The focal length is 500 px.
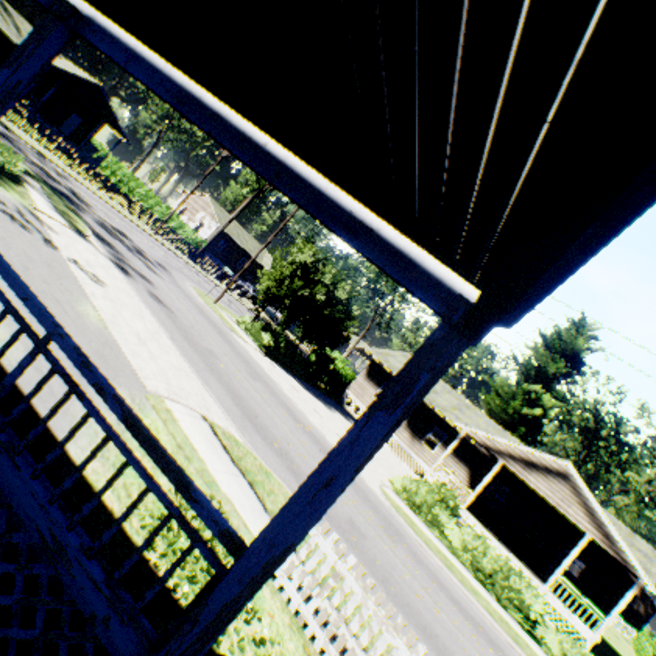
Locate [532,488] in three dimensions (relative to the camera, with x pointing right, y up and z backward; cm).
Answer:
(1153, -894, -3115)

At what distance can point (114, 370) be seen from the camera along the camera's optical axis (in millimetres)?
10148

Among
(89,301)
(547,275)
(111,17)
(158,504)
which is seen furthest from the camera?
(89,301)

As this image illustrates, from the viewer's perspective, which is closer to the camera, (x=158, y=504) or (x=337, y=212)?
(x=337, y=212)

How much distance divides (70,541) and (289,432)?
557 inches

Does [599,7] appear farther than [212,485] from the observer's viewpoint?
No

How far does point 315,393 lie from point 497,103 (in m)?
31.9

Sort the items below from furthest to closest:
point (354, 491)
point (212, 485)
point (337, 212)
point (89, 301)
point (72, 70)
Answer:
1. point (72, 70)
2. point (354, 491)
3. point (89, 301)
4. point (212, 485)
5. point (337, 212)

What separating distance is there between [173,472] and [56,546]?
1065mm

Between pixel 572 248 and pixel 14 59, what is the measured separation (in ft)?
18.0

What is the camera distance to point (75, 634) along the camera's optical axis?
3.73 meters

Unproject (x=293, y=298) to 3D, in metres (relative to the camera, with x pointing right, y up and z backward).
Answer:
(-2.14, 1.92, -30.35)

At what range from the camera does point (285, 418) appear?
19.3m

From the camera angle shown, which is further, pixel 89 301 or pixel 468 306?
pixel 89 301

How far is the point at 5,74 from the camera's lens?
180 inches

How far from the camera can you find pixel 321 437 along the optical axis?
21.7 m

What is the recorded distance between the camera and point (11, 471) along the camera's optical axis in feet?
13.0

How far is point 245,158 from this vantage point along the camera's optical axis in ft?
13.5

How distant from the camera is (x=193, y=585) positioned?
6529 mm

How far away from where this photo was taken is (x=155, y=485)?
3.77 meters

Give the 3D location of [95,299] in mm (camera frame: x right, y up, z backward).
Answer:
(-6289, 778, -12981)

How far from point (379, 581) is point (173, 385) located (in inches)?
258

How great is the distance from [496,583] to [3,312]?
2129 cm
